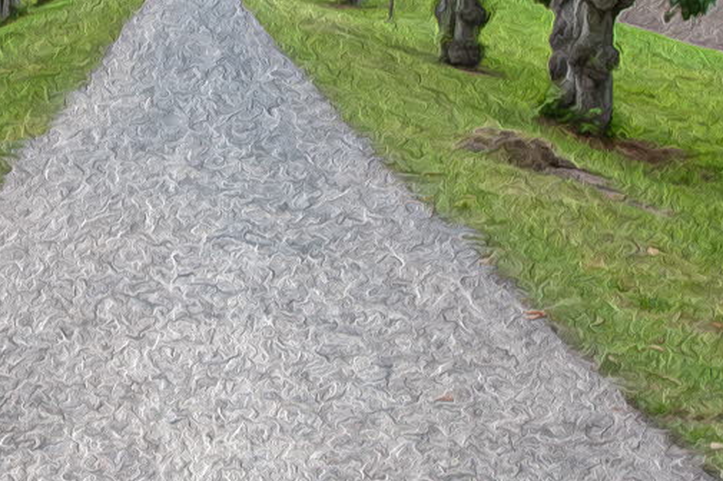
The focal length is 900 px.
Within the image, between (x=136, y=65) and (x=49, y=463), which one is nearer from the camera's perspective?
(x=49, y=463)

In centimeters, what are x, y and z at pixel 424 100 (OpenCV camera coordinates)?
(102, -234, 1530)

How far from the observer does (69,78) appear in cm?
1340

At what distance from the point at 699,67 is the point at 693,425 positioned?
26.4m

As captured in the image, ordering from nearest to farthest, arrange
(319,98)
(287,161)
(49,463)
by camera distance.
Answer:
(49,463) → (287,161) → (319,98)

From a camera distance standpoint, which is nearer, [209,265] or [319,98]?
[209,265]

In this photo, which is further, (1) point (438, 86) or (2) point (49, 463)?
(1) point (438, 86)

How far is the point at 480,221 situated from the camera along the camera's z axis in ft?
31.4

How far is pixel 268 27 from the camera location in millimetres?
18263

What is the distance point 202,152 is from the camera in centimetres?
1078

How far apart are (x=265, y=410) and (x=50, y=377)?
1.65 metres

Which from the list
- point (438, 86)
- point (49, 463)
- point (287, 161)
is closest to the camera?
point (49, 463)

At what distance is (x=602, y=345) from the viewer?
292 inches

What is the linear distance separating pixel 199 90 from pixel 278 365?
22.6ft

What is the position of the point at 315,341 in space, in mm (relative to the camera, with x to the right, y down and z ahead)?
(-378, 804, 7276)

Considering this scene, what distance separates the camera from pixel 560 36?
18829mm

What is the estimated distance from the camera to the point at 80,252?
326 inches

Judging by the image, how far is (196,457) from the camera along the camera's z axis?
5811 millimetres

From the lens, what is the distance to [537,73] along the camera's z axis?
25.7 meters

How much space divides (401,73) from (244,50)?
3691 millimetres

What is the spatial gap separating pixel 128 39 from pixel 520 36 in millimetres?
21370

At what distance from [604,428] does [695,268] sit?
3812 millimetres

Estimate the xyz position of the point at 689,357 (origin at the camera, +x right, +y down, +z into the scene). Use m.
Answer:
(2.47, 0.88, 7.41)
